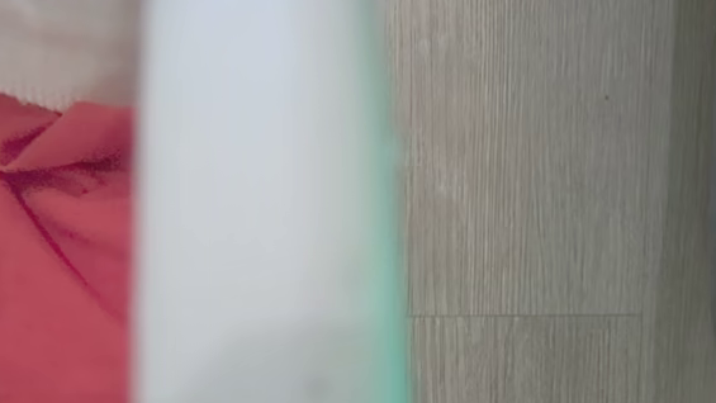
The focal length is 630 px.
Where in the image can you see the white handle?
(264,265)

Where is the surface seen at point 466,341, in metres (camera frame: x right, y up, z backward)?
(0.064, -0.083, -0.370)

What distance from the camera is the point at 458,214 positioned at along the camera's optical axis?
376 mm

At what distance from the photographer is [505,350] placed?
1.210 feet

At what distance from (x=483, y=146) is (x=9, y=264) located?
0.288 meters

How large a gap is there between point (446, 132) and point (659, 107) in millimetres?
116

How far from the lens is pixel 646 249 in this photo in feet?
1.201

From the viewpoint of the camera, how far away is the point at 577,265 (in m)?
0.369

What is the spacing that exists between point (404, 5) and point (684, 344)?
9.96 inches

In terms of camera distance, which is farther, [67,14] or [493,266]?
[493,266]

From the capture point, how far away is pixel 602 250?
0.368 m

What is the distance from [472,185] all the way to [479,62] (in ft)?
0.233

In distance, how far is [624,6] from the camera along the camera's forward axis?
0.375 meters

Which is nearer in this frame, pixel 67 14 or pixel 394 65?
pixel 67 14

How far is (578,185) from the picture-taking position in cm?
37.2

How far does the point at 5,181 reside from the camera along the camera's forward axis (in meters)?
0.146

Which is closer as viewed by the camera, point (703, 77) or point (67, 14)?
point (67, 14)

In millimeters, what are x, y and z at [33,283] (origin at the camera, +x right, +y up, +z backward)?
(-77, -19, -140)
